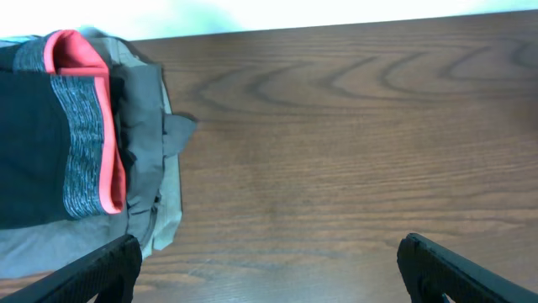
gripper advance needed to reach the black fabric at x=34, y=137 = 7.0 inches
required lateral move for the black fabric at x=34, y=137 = left
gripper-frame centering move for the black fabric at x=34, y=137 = left by 9.4 inches, then down by 1.4 inches
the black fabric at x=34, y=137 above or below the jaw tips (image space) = above
